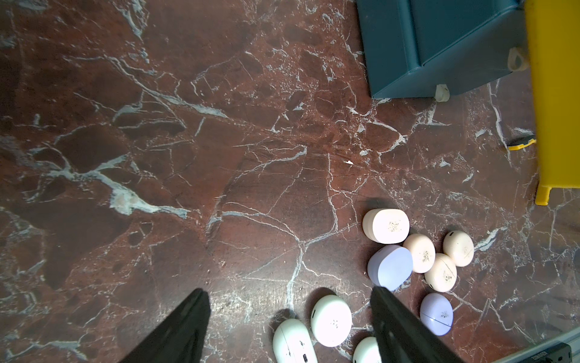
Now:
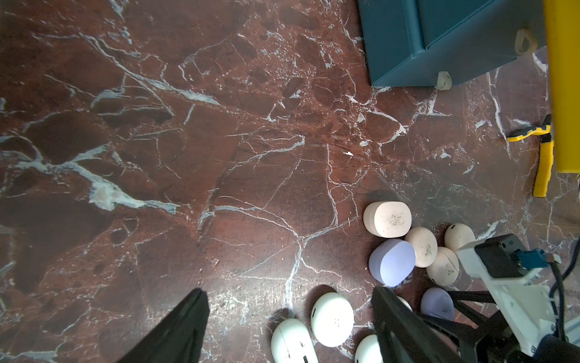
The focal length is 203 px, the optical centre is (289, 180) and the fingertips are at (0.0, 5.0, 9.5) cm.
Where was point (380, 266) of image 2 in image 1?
[378, 271]
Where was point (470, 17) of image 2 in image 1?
[462, 39]
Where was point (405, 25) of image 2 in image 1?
[402, 43]
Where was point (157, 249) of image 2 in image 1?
[169, 250]
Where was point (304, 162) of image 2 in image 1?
[305, 170]
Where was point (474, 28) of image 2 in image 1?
[467, 48]
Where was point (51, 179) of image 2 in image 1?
[77, 186]
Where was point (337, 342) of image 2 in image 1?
[336, 342]
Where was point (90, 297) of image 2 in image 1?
[110, 293]
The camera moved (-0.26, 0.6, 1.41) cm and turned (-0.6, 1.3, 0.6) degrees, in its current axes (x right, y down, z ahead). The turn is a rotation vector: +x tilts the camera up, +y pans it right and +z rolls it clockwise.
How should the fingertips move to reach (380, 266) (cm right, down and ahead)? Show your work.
In image 1: (378, 271)
Lens distortion: small
With the camera's turn undone = (378, 271) rotated by (0.6, -1.3, -0.6) degrees = (373, 267)
Parallax in x = 373 - 380 = -7 px, too small to triangulate
Depth by eye ≈ 23.7 cm
Right of the camera ≈ 10.6 cm
Down from the camera ≈ 9.4 cm
Offset = (right, down, depth) - fingertips = (10.6, 9.4, 23.7) - (0.0, 5.0, 9.5) = (10.6, 4.4, 14.2) cm
Would closing now pinch that exact spot? no
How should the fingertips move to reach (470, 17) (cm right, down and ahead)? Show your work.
In image 1: (462, 39)
Lens distortion: small
With the camera's turn undone = (462, 39) rotated by (0.6, -1.3, -0.6) degrees = (454, 37)
Parallax in y = 37 - 17 = 20 px
Pixels from centre = 37 - 180 = -143 px
Depth = (focal length × move down - pixels from centre × move ahead) / parallax = (203 × 0.6 - (-143) × 1.41) / 20 = (121.8 - (-201.63)) / 20 = 323.43 / 20 = 16.2 cm
Right of the camera ≈ 14.5 cm
Down from the camera ≈ -12.2 cm
Offset = (right, down, depth) - fingertips = (14.5, -12.2, 16.2) - (0.0, 5.0, 9.5) = (14.5, -17.2, 6.7) cm
Would closing now pinch that exact spot? no
